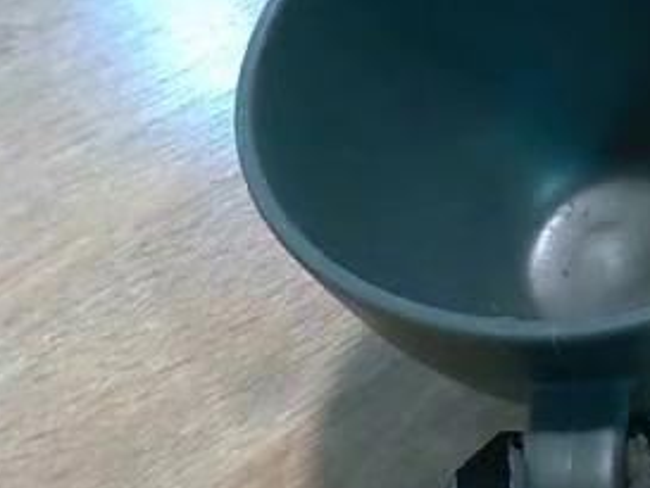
Which is the more faraway one, the spot at pixel column 308, row 148 or the spot at pixel column 498, row 122?
the spot at pixel column 498, row 122
What distance separates the spot at pixel column 191, row 370 from the spot at pixel column 232, row 291? A rough figure will do. Don't use digits.
two centimetres
Is the spot at pixel column 232, row 291 less than 9.7 centimetres out from the lens? Return a boolean.
false
